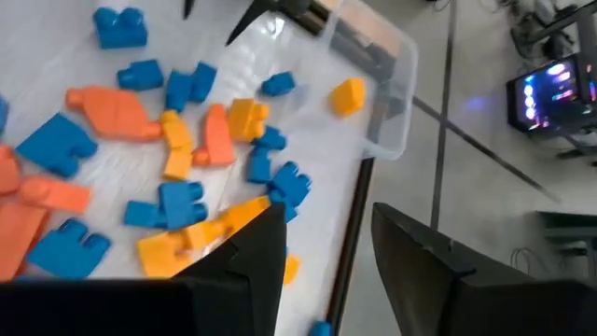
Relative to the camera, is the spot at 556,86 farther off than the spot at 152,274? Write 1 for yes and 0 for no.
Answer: 1
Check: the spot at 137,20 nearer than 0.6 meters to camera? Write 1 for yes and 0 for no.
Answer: 1
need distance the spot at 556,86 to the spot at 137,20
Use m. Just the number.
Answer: 3.24
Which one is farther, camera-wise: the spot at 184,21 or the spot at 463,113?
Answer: spot at 463,113
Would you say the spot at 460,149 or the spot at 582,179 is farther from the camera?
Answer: spot at 582,179
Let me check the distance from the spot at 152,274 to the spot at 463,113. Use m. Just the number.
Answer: 2.58
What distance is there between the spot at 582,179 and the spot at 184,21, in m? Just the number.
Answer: 4.15
